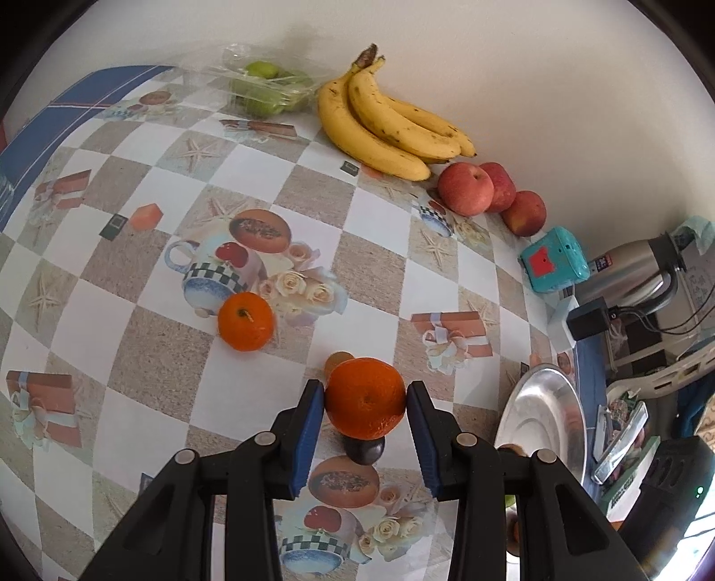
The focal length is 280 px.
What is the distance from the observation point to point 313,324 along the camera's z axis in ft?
0.661

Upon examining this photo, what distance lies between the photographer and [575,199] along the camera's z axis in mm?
391

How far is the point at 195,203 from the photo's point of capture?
0.189 metres

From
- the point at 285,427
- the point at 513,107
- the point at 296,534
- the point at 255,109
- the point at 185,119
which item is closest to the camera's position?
the point at 285,427

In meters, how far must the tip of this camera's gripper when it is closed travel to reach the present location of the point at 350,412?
0.018

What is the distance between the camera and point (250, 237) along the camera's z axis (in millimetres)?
202

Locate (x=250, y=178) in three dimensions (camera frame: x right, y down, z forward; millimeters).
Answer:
(-104, -127, 218)

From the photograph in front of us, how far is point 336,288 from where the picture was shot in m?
0.220

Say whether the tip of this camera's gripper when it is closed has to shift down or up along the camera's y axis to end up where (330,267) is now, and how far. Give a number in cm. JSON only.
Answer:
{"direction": "up", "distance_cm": 7.4}

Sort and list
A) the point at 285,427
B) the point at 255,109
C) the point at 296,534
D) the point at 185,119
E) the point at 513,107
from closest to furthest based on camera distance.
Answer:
the point at 285,427
the point at 296,534
the point at 185,119
the point at 255,109
the point at 513,107

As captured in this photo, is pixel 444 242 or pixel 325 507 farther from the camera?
pixel 444 242

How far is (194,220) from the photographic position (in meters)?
0.185

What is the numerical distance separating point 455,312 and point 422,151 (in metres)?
0.191

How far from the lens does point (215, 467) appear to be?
0.066 meters

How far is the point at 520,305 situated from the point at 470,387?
0.533 ft

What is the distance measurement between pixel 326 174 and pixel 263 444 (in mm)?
261

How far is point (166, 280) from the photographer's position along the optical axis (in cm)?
16.2

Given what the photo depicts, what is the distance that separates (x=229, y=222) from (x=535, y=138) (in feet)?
1.540

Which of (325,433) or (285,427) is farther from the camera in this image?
(325,433)

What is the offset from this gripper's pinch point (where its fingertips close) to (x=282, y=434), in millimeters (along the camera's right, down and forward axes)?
(-26, 4, -50)

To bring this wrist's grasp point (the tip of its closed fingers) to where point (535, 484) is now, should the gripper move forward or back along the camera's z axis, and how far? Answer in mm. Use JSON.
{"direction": "back", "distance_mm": 76}

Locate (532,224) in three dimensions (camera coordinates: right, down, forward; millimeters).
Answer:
(275, -146, 365)

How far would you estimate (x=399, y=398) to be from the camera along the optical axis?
121 millimetres

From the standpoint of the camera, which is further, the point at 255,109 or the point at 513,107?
the point at 513,107

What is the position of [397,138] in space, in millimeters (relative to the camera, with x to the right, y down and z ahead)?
(40, -199, 263)

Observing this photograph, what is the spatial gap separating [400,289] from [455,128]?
25.3cm

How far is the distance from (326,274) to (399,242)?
89 millimetres
